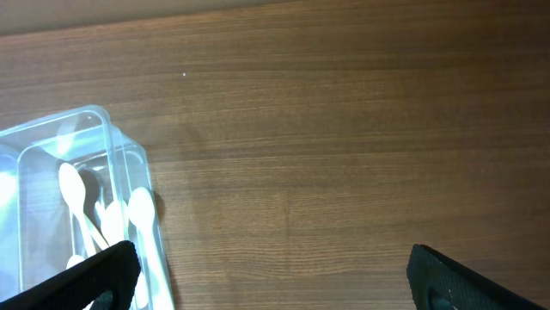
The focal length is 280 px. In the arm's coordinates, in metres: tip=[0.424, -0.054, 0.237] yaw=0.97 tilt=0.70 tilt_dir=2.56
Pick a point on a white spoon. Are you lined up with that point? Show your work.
White spoon: at (140, 203)
Going straight down, the gripper lands at: (277, 239)
Offset right in the picture ~ -0.173 m
Offset up in the picture ~ 0.042 m
Picture right, in the arm's axes = (cos(yaw), sin(yaw)) = (cos(0.97), sin(0.97)) = (0.565, 0.825)
Picture up, in the arm's axes = (-sin(yaw), cos(yaw)) = (-0.825, 0.565)
Move = offset right * picture right + offset up * picture up = -0.173 * (0.565, 0.825) + 0.042 * (-0.825, 0.565) = (-0.132, -0.119) m
Target = tip + move = (0.424, -0.054) + (-0.132, -0.119) = (0.292, -0.173) m
Distance to move = sqrt((-0.132)**2 + (-0.119)**2) = 0.178 m
Lined up (within 0.02 m)? 0.178 >= 0.02, so no
